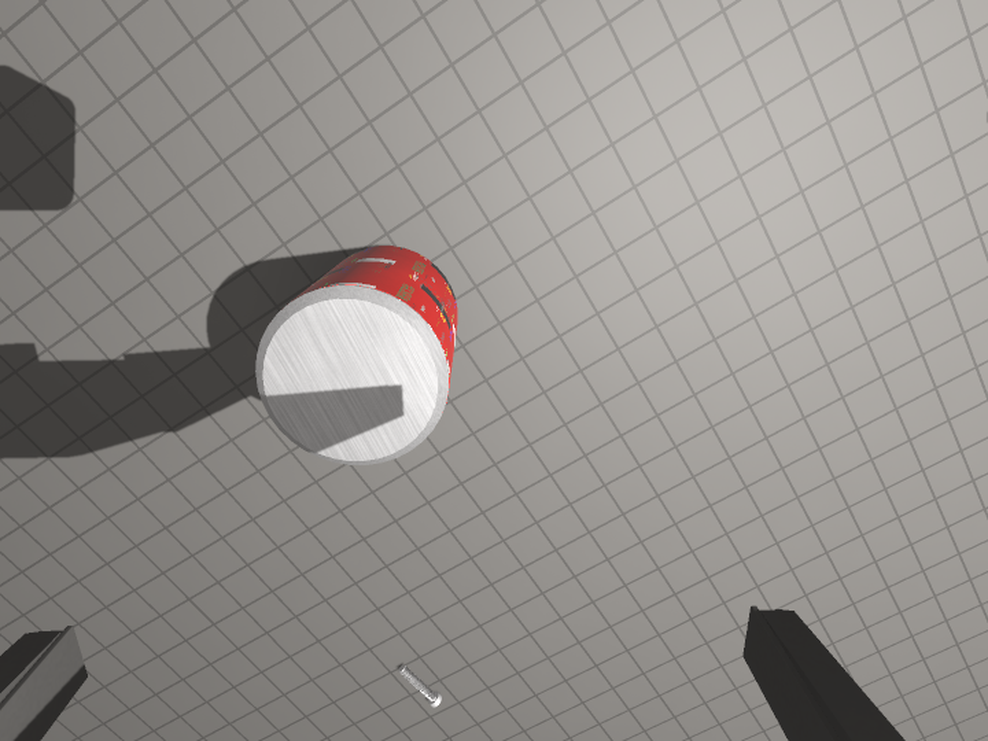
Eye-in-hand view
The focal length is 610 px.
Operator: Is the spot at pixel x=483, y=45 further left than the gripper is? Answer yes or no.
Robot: No.
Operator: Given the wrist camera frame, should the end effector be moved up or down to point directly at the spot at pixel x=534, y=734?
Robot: Down.
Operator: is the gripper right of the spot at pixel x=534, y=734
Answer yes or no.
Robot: No.
